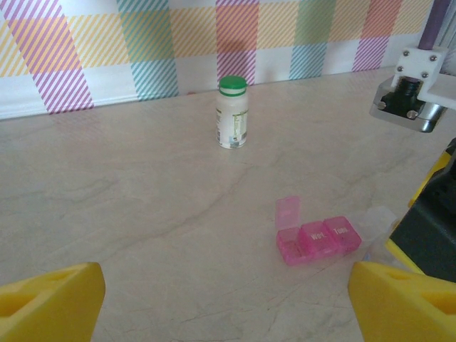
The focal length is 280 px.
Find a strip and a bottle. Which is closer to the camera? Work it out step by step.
Strip: pixel (317, 238), depth ≈ 30.1 cm
Bottle: pixel (232, 114), depth ≈ 41.4 cm
Depths: 30.1 < 41.4
Closer: strip
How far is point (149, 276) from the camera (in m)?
0.29
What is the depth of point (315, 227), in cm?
31.3
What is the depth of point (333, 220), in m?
0.32
